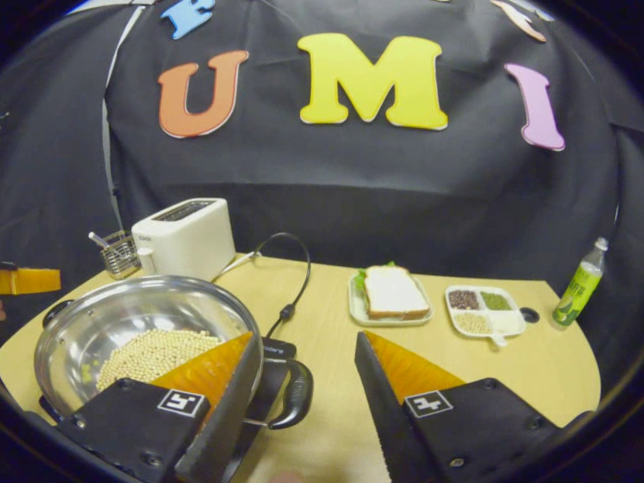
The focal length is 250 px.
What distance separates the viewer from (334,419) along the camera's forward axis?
22.2 centimetres

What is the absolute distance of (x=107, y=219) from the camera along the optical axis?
0.59 meters

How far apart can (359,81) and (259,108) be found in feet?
0.89

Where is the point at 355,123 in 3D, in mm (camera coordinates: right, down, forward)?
(85, -324, 545)

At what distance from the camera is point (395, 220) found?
616mm

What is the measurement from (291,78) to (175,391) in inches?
27.50

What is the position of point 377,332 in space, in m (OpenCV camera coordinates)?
(0.092, 0.166, 0.376)

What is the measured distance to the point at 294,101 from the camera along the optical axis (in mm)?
538

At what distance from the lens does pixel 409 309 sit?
0.38 meters

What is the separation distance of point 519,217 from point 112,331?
0.92 m

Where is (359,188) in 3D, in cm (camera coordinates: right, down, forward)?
(9.5, -14.7, 60.0)

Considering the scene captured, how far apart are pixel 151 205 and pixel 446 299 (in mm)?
854

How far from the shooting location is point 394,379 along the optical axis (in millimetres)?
92

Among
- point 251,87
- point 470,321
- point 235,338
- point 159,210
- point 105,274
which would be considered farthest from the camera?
point 159,210

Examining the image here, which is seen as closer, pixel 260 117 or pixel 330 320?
pixel 330 320

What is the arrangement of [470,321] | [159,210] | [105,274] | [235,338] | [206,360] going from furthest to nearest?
1. [159,210]
2. [105,274]
3. [470,321]
4. [235,338]
5. [206,360]

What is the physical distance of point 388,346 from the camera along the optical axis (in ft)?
0.41

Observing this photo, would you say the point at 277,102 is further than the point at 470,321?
Yes

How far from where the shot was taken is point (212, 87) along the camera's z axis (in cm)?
50.7

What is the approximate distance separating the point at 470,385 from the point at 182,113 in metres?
0.79

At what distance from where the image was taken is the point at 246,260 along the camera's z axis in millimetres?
593

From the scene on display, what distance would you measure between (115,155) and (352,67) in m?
0.80

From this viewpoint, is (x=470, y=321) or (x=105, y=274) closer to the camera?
(x=470, y=321)
